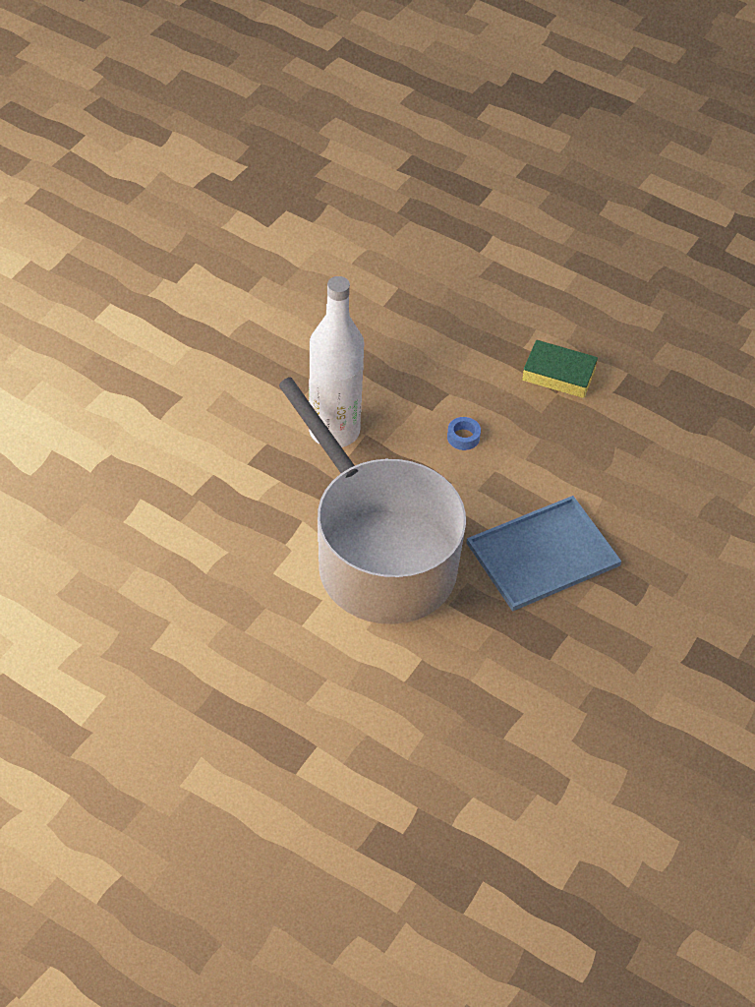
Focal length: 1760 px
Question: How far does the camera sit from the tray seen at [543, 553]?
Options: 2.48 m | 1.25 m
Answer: 2.48 m

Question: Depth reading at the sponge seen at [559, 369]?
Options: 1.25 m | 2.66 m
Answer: 2.66 m

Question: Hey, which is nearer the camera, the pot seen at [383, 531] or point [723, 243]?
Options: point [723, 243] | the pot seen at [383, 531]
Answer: the pot seen at [383, 531]

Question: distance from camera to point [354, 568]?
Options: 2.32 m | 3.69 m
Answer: 2.32 m

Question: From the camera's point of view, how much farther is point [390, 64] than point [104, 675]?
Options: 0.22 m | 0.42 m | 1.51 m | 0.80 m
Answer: 0.80 m

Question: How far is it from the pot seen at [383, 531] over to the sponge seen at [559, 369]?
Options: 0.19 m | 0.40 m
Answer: 0.40 m

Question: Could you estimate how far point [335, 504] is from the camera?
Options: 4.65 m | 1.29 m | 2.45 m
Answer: 2.45 m

